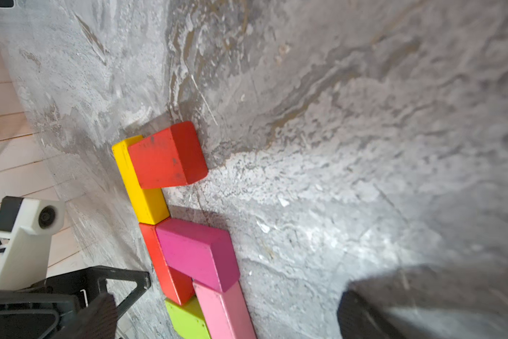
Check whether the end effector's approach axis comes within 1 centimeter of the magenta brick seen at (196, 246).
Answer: No
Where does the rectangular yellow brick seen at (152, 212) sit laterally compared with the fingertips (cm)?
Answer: left by 5.7
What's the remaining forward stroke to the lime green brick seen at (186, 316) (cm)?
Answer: 5.7
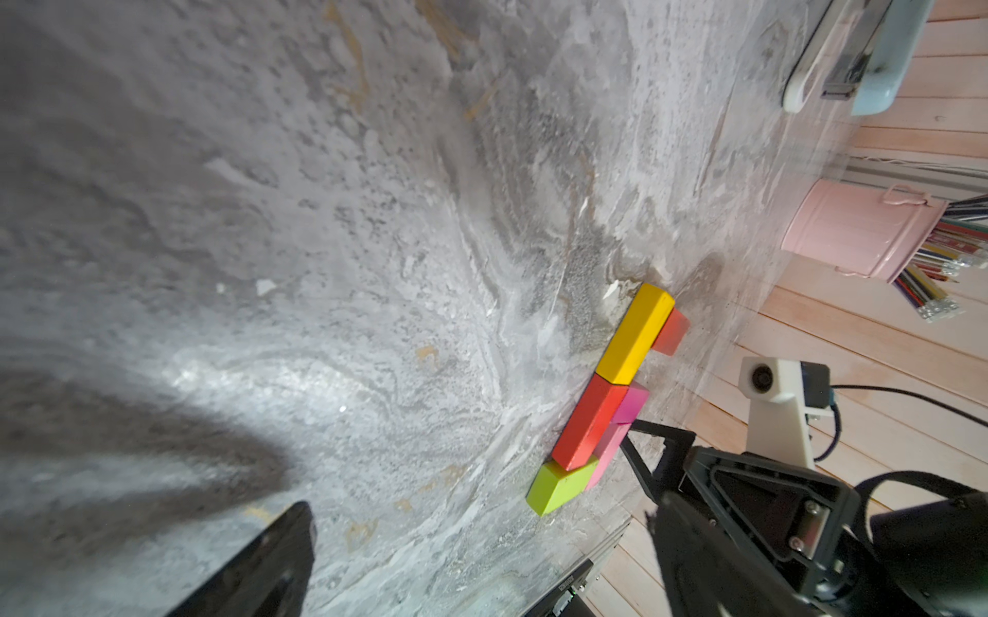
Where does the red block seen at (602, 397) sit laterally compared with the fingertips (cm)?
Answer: right by 7.2
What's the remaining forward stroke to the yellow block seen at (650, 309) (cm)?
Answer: 11.9
